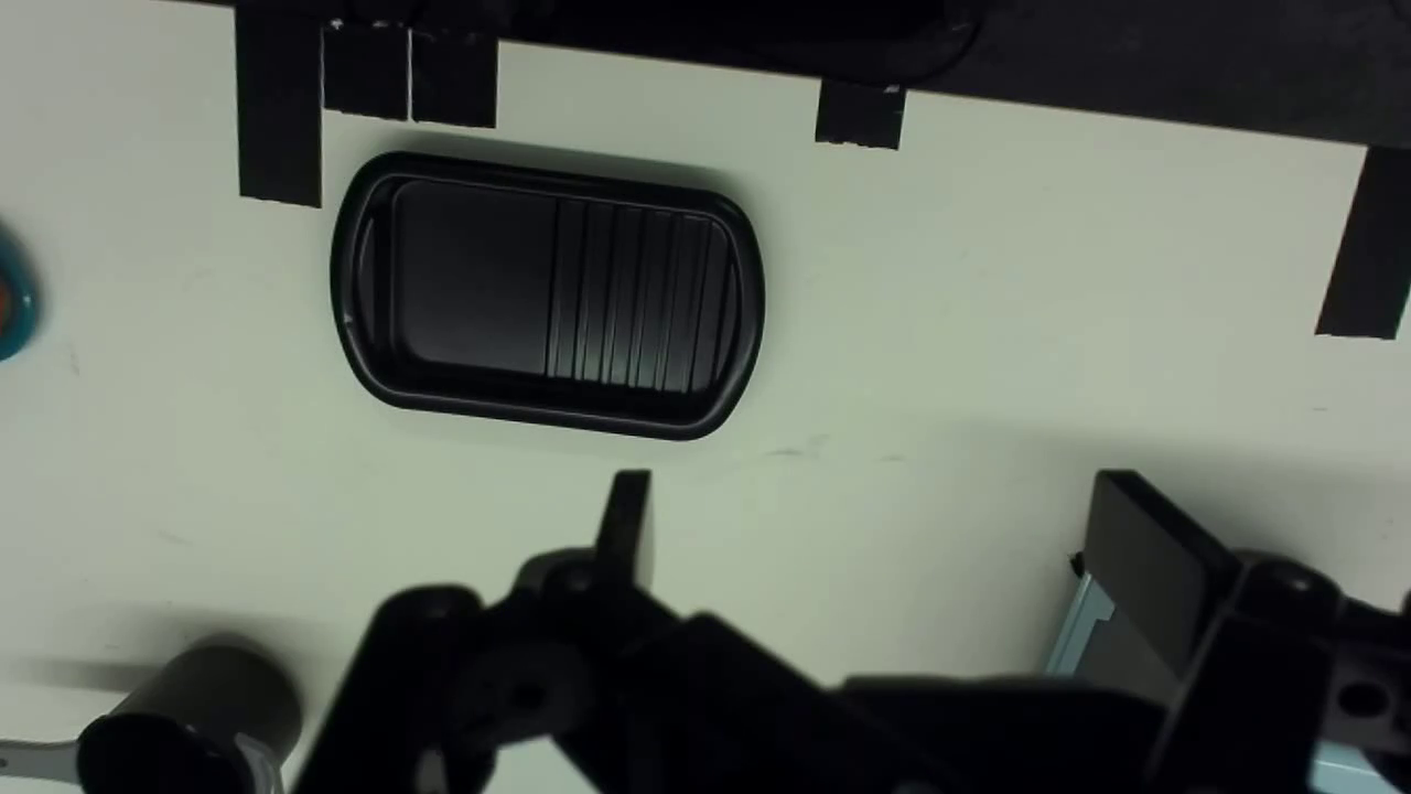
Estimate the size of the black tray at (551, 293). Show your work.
True size ≈ 25.9 cm
Edge pixels: (332, 271), (762, 323)
Size in the image = √((762 − 332)² + (323 − 271)²) = 433 px
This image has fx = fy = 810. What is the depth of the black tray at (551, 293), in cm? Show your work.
Depth = focal length × true size / size in the image = 810 × 25.9 / 433 = 48.5 cm
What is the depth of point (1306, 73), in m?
0.462
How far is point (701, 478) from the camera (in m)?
0.545
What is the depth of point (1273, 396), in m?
0.521
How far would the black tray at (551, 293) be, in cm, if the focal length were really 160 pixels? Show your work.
Depth = focal length × true size / size in the image = 160 × 25.9 / 433 = 9.6 cm
